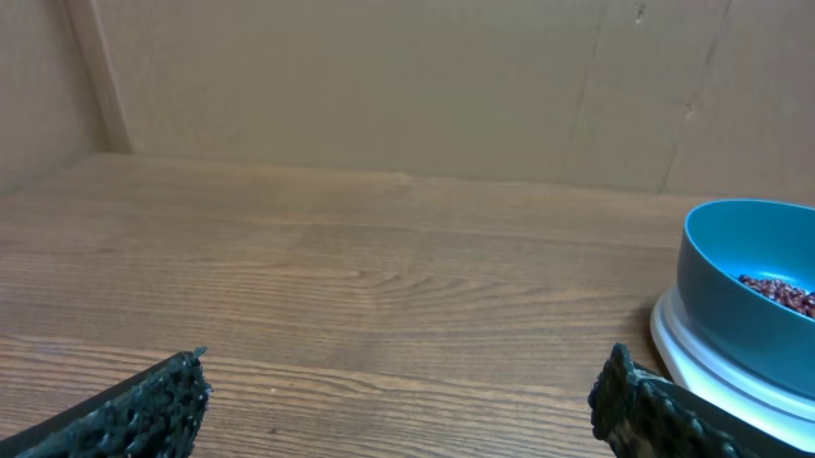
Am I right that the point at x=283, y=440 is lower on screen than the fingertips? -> yes
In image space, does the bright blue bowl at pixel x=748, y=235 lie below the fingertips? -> no
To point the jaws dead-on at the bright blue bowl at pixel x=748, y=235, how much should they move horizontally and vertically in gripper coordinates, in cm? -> right: 27.9 and down: 8.0
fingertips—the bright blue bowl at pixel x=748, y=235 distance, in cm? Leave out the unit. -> 37.1
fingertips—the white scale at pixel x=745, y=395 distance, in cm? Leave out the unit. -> 28.1
